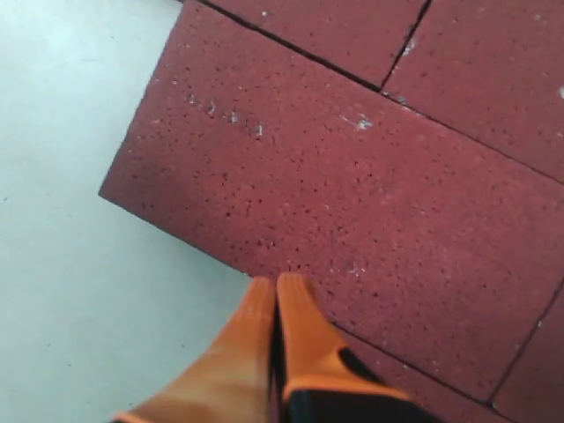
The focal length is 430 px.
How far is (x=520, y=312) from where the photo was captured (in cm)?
22.4

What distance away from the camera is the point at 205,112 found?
23.4 cm

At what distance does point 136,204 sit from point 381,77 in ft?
0.488

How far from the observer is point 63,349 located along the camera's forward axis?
31.2 centimetres

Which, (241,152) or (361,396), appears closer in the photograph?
(361,396)

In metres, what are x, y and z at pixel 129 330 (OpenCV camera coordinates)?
(-0.105, 0.097, 0.304)

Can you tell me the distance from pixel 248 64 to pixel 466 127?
0.117 metres

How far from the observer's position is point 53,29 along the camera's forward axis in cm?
29.1

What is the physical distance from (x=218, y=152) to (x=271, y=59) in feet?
0.184

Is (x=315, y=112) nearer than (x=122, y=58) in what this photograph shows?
Yes

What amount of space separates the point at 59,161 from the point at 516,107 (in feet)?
0.923

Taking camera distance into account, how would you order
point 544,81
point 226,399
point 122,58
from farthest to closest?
point 122,58
point 544,81
point 226,399

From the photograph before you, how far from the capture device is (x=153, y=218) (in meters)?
0.243

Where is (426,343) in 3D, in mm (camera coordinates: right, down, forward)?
(77, 80, 231)

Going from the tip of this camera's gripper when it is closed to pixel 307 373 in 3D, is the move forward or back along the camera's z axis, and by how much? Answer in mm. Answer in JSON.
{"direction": "back", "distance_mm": 48}

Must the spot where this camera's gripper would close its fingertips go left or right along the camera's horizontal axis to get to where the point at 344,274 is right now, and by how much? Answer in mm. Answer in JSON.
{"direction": "right", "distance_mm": 35}

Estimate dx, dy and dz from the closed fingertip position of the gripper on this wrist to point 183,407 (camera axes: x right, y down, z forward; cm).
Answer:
(-1.3, -0.2, -5.9)

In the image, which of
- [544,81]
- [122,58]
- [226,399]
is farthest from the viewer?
[122,58]

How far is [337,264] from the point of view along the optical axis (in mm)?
233

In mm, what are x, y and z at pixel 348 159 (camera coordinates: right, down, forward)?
(36, -17, 227)

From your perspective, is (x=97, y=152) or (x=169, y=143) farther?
(x=97, y=152)

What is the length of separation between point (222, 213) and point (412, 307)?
0.372 ft

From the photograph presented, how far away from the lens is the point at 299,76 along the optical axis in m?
0.226

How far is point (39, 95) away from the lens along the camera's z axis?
11.69 inches

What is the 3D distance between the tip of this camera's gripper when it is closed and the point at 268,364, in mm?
43

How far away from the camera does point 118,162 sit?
0.797 ft

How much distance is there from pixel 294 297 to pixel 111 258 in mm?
234
